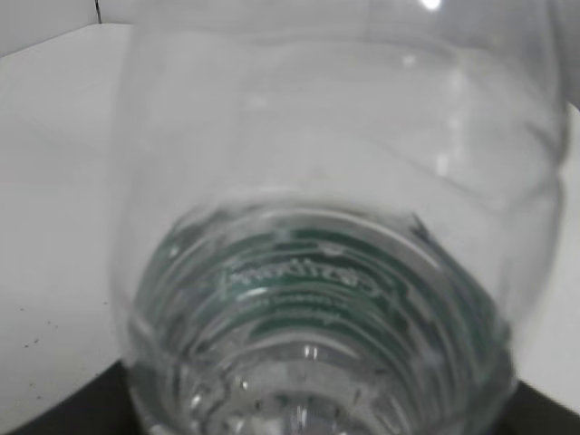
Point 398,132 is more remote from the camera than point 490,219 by 9.1cm.
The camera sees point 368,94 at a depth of 40.0cm.
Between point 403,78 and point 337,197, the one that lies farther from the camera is point 403,78.
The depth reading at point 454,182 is 29.2cm.
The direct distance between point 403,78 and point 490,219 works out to 21.3cm.
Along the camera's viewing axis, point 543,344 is 18.2cm out.
